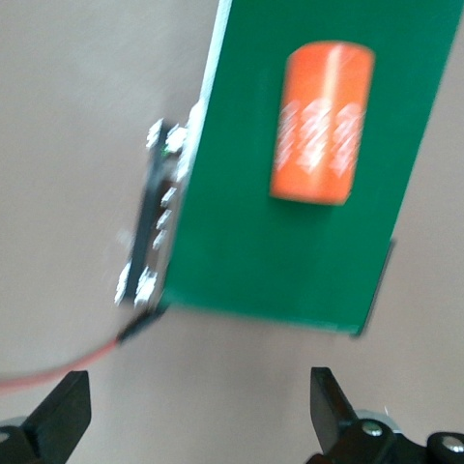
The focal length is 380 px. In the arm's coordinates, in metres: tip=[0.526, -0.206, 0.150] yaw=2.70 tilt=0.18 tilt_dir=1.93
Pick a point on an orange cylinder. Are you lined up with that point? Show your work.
Orange cylinder: at (327, 72)
Where the gripper would land: (192, 299)
Error right in the image ≈ 0.077 m
Error up in the image ≈ 0.138 m
Image right, in the arm's axes = (cos(yaw), sin(yaw)) = (cos(2.70), sin(2.70)) = (-0.904, 0.427)
Image up, in the arm's axes = (-sin(yaw), cos(yaw)) = (-0.427, -0.904)
Move = error right × image right + error up × image up = 0.077 × (-0.904, 0.427) + 0.138 × (-0.427, -0.904) = (-0.129, -0.092) m
New position = tip + move = (0.526, -0.206) + (-0.129, -0.092) = (0.397, -0.298) m
Distance to move = √((-0.129)² + (-0.092)²) = 0.158 m
Lined up (within 0.02 m)? 0.158 ≥ 0.02, so no
